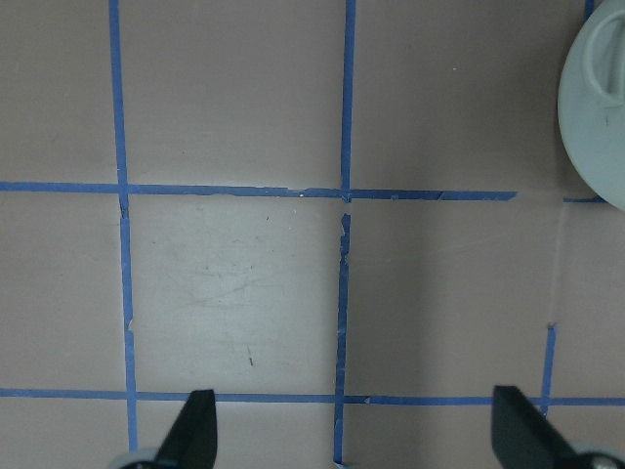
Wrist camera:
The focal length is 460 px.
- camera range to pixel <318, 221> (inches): 20
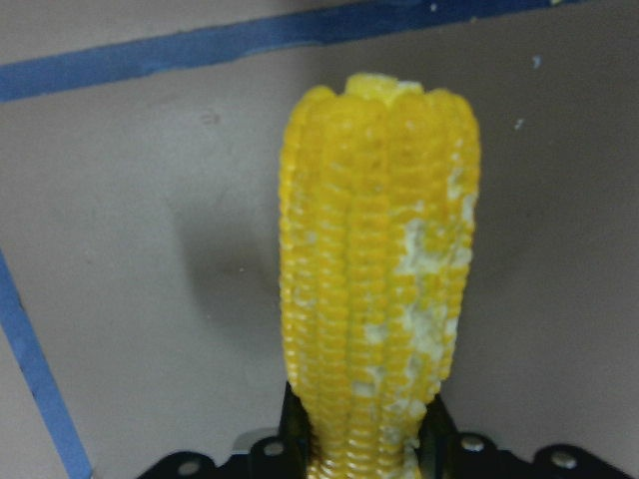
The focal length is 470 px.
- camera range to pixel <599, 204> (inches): 7
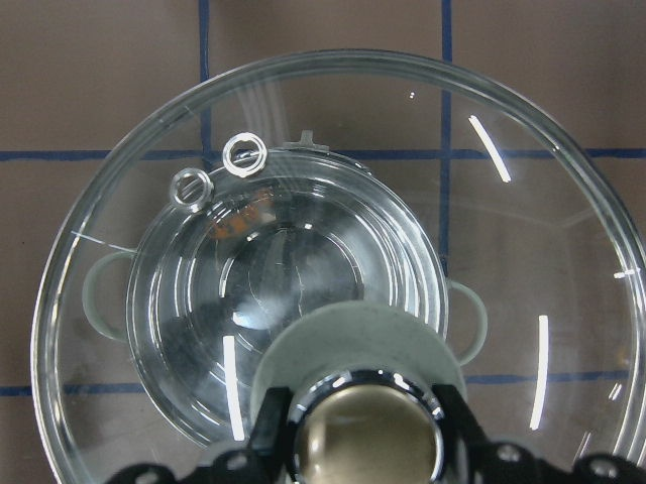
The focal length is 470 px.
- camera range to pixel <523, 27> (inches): 18
